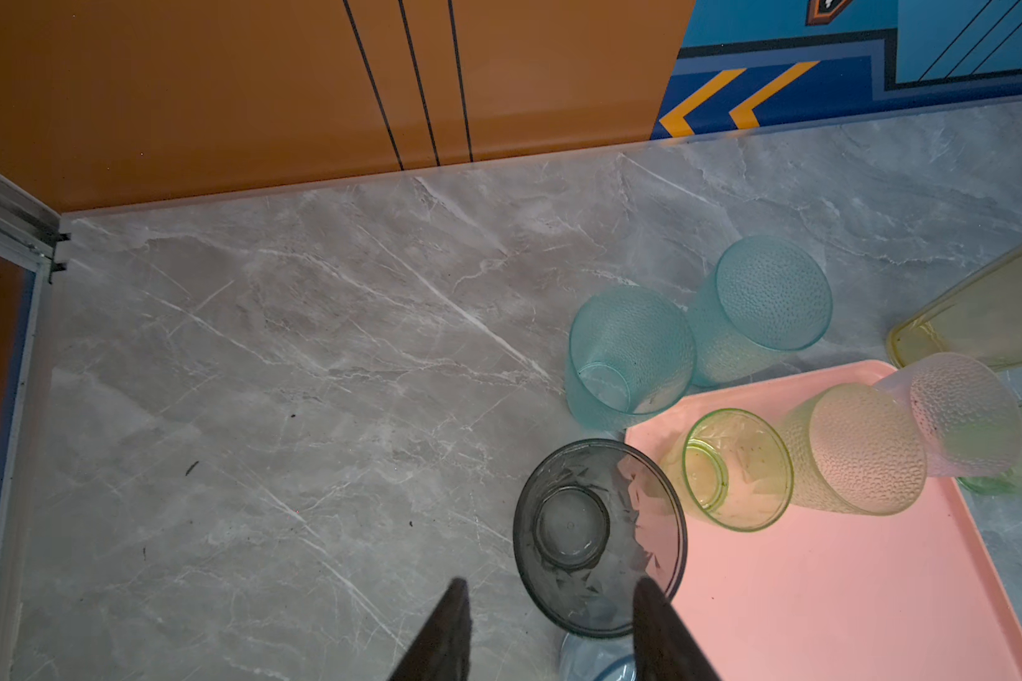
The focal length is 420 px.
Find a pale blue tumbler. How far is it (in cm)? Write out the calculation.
Location: (761, 309)
Opposite edges: (723, 254), (775, 361)
Size in pixels = sqrt((775 - 723)^2 + (361 - 254)^2) = 119 px
Actual size: about 7.3 cm
Depth = focal length * actual size / size in pixels = 420 * 7.3 / 119 = 25.8 cm
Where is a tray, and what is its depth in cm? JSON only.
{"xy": [848, 617], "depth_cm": 32.1}
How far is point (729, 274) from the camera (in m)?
0.273
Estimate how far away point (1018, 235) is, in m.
0.451
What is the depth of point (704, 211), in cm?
42.9
